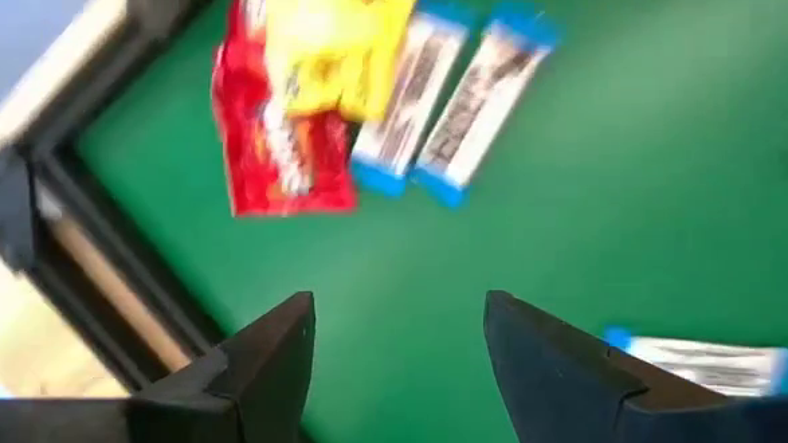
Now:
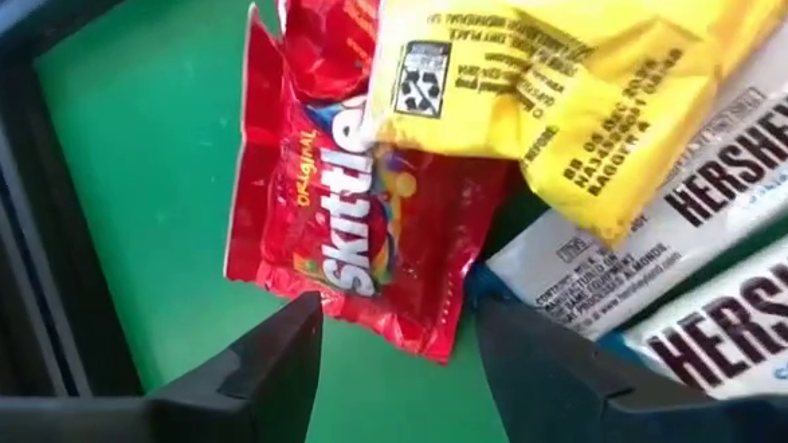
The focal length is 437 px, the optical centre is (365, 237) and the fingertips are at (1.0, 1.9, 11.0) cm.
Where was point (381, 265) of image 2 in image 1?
[309, 170]
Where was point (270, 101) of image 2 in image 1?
[229, 116]
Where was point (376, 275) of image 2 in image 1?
[308, 176]
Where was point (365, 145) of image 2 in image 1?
[282, 117]
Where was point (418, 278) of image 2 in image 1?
[326, 170]
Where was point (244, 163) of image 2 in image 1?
[227, 153]
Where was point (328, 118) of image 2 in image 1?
[261, 113]
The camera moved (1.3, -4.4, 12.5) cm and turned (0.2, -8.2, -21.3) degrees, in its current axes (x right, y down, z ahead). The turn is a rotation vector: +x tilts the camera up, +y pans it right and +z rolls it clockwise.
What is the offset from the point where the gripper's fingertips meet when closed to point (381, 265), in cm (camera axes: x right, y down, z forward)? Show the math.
Same point in image 1: (309, 170)
Lens distortion: small
With the camera's turn undone = (309, 170) rotated by (-0.2, 8.2, 21.3) degrees = (398, 168)
Parallax in y = 168 - 265 = -97 px
Pixels from centre = 168 - 237 = -69 px
Depth = (focal length × move down - pixels from centre × move ahead) / parallax = (437 × (-4.4) - (-69) × 12.5) / (-97) = (-1922.8 - (-862.5)) / (-97) = -1060.3 / (-97) = 10.9 cm
Right of the camera = (x - centre x) × depth / focal length = (381 - 365) × 10.9 / 437 = 0.4 cm
Down from the camera = (y - centre y) × depth / focal length = (265 - 237) × 10.9 / 437 = 0.7 cm
From the fingertips = (right, down, depth) - fingertips = (0.4, 0.7, 10.9) - (1.0, 1.9, 11.0) = (-0.6, -1.2, -0.1) cm
Between the fingers? maybe
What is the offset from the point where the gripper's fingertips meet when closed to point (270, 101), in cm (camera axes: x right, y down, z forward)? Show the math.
Same point in image 1: (229, 116)
Lens distortion: small
With the camera's turn undone = (229, 116) rotated by (-0.2, 8.2, 21.3) degrees = (345, 92)
Parallax in x = 345 - 270 = 75 px
Pixels from centre = 345 - 365 = -20 px
Depth = (focal length × move right - pixels from centre × move ahead) / parallax = (437 × 1.3 - (-20) × 12.5) / 75 = (568.1 - (-250)) / 75 = 818.1 / 75 = 10.9 cm
Right of the camera = (x - centre x) × depth / focal length = (270 - 365) × 10.9 / 437 = -2.4 cm
Down from the camera = (y - centre y) × depth / focal length = (101 - 237) × 10.9 / 437 = -3.4 cm
From the fingertips = (right, down, depth) - fingertips = (-2.4, -3.4, 10.9) - (1.0, 1.9, 11.0) = (-3.4, -5.3, -0.1) cm
Between the fingers? no
